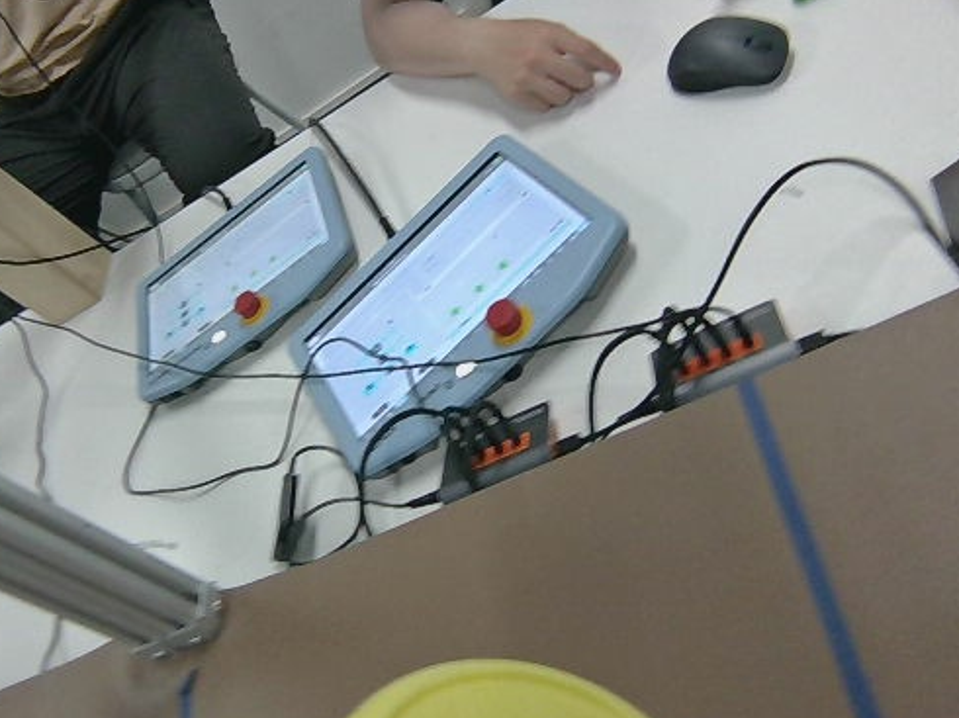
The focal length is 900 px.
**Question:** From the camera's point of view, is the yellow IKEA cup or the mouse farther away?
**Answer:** The mouse is the farther one.

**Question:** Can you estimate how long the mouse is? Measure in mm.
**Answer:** Probably 96 mm.

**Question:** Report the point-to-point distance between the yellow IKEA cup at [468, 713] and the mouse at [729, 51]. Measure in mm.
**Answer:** Best guess: 684 mm.

